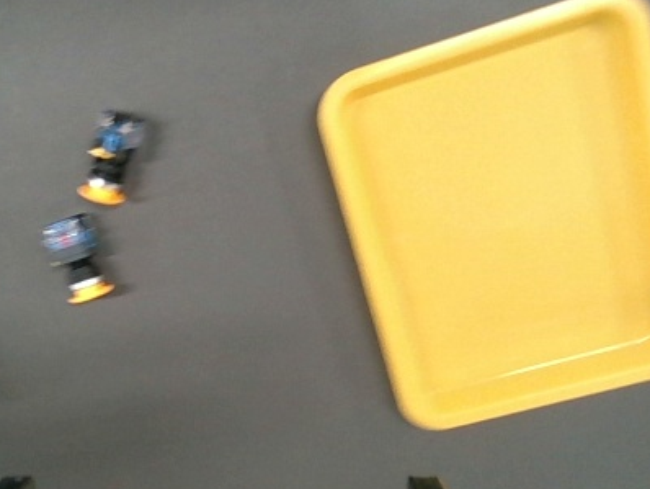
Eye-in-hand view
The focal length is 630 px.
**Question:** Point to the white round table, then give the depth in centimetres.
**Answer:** no white round table in view

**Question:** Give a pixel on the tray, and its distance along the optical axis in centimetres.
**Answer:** 515,201, 58.0 cm

